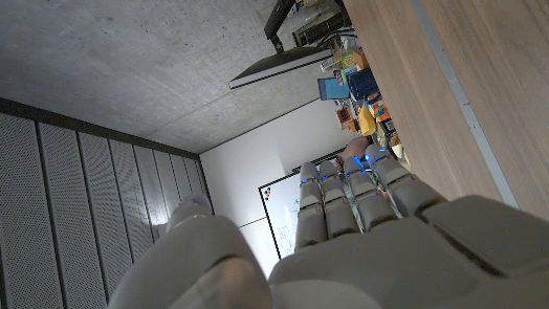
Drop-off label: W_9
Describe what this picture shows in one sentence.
A grey robot hand reaches out beside a wooden surface with colourful clutter at its far end, in a room with a concrete surface, grey panels and a whiteboard, all seen at a tilt.
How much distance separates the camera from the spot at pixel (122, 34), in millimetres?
Roughly 1176 millimetres
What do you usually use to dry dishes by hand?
A tea towel
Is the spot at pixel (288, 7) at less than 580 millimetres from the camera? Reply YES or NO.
NO
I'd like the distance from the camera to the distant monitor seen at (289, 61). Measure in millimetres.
Roughly 822 millimetres
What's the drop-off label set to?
W_9
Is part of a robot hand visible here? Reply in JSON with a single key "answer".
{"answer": "yes"}
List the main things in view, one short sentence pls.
I can see grey robot fingers, a wooden surface, a pile of colourful items, a monitor, a whiteboard and grey perforated panels.
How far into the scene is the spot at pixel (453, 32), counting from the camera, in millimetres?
Roughly 250 millimetres
